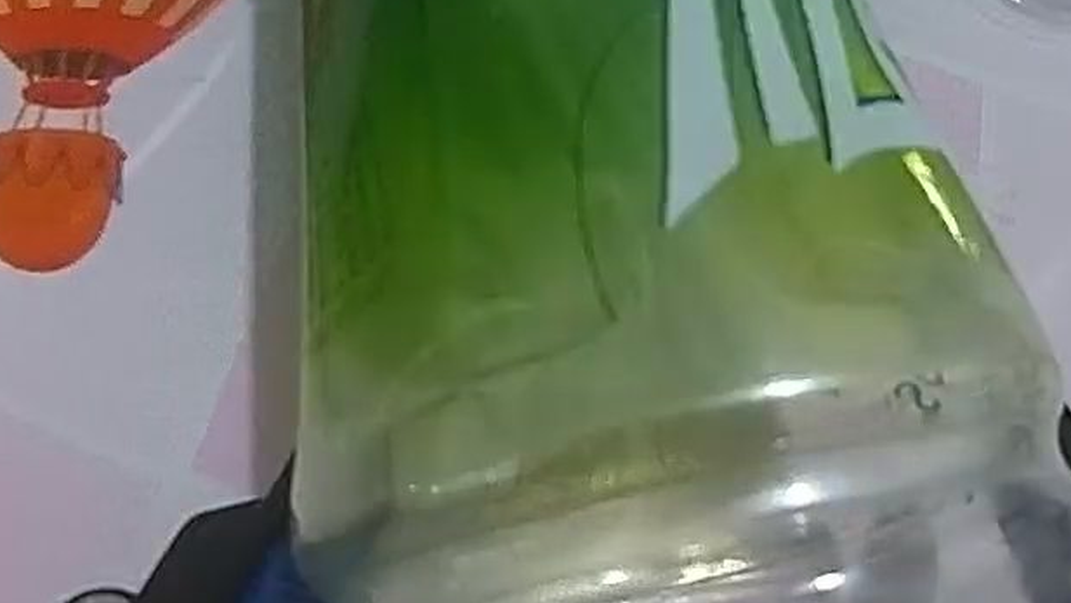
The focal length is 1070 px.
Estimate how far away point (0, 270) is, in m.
0.124
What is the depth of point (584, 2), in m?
0.087
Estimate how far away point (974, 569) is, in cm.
7.3
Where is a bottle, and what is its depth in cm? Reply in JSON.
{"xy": [693, 529], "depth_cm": 6.9}
